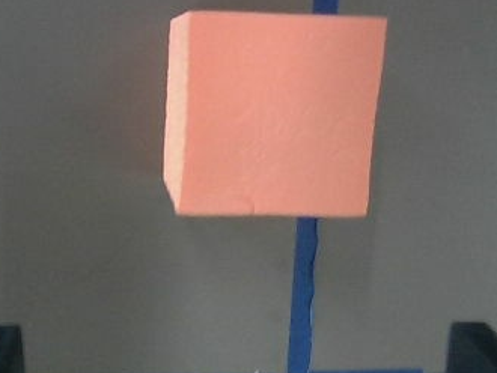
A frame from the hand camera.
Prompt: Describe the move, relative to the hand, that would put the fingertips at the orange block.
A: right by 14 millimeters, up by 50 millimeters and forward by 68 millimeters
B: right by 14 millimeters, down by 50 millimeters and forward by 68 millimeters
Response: A

